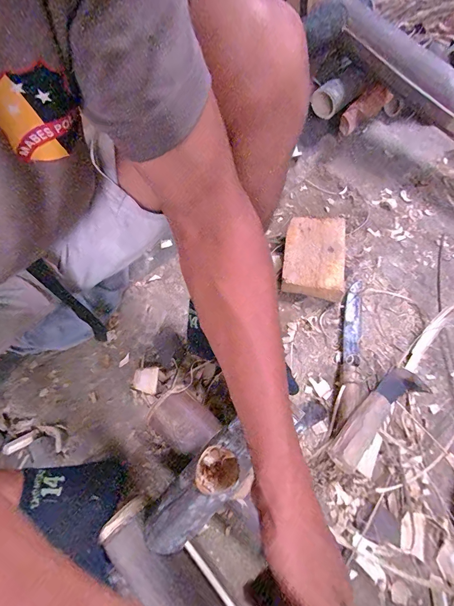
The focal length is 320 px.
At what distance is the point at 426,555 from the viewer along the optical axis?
0.448 meters

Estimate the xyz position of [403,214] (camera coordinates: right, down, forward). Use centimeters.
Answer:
(39.1, -19.6, 71.0)

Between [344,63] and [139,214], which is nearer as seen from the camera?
[139,214]

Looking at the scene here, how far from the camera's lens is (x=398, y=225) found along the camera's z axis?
2.288 ft

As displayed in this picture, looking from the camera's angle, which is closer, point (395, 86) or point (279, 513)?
point (279, 513)

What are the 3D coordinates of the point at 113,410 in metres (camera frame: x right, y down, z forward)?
(-0.198, 0.188, 0.559)

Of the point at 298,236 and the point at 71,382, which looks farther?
the point at 298,236

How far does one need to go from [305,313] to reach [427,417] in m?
0.261

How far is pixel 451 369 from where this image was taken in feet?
1.817

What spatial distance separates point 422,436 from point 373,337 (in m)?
0.173

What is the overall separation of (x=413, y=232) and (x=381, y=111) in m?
0.339

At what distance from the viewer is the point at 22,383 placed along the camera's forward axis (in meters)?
0.574

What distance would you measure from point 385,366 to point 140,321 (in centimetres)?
45.4

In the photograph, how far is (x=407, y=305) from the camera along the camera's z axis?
2.017 feet

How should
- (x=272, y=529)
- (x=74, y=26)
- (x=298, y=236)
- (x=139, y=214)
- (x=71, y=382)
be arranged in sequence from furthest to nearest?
(x=298, y=236), (x=71, y=382), (x=139, y=214), (x=272, y=529), (x=74, y=26)

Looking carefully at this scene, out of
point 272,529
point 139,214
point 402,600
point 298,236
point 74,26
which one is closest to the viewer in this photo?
point 74,26

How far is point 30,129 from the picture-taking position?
0.193 m

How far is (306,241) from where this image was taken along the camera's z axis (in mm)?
639

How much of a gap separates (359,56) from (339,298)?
22.04 inches

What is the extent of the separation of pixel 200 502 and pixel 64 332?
35.1 centimetres

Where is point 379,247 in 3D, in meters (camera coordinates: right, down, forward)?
(0.320, -0.116, 0.670)

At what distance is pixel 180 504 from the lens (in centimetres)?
41.9

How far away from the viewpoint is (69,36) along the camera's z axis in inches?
6.28
